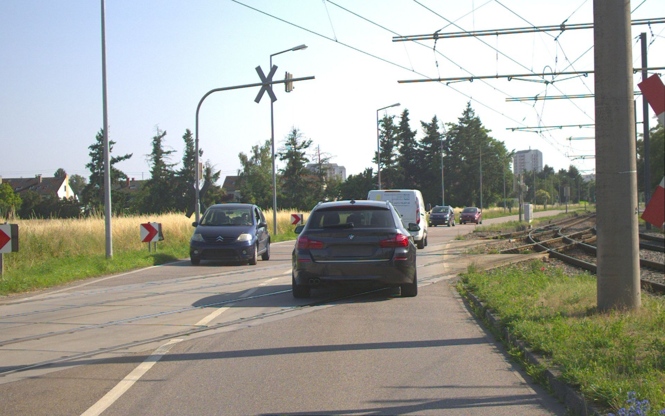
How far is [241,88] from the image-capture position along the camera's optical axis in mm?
39201

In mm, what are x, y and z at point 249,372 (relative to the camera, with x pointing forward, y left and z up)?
(10009, 682, -1412)

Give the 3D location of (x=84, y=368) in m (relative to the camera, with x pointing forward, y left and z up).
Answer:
(10.10, 2.09, -1.39)

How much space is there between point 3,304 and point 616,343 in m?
10.3

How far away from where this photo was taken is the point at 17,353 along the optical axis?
1134 cm

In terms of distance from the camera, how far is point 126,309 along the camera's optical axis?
636 inches

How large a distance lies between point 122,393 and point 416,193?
2968 cm

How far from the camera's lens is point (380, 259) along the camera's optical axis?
1655 cm

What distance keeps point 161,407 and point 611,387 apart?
3.11 m

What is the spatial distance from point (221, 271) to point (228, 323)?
39.9 feet

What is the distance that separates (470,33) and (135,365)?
32.5 metres

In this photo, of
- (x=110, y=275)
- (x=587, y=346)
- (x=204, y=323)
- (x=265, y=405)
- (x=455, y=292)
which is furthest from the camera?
(x=110, y=275)

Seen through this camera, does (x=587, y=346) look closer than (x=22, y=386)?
No

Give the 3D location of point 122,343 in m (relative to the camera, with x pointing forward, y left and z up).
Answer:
(12.02, 2.11, -1.41)

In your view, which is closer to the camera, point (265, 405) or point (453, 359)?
point (265, 405)

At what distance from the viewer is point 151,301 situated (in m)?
17.5

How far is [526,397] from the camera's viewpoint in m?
8.91

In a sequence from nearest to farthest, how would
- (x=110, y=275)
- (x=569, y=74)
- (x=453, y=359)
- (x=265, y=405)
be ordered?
(x=265, y=405), (x=453, y=359), (x=110, y=275), (x=569, y=74)

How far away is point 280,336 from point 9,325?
3.87 m

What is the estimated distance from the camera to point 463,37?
4126 centimetres

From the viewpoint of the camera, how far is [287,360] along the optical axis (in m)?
10.7

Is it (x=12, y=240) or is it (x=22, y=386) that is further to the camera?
(x=12, y=240)

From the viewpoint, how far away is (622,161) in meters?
12.9
